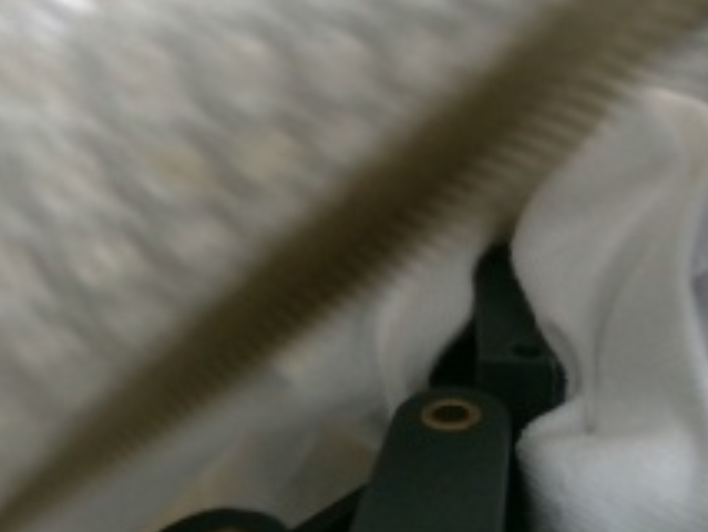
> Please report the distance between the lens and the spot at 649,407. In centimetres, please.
6.9 centimetres, roughly.
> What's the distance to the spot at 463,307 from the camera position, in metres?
About 0.094 metres from the camera.
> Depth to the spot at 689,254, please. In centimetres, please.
Around 8.0 centimetres.
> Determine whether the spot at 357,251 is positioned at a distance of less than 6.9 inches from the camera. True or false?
True
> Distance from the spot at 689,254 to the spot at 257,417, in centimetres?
Estimated: 7.4 centimetres.
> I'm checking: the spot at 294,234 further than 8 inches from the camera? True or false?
False
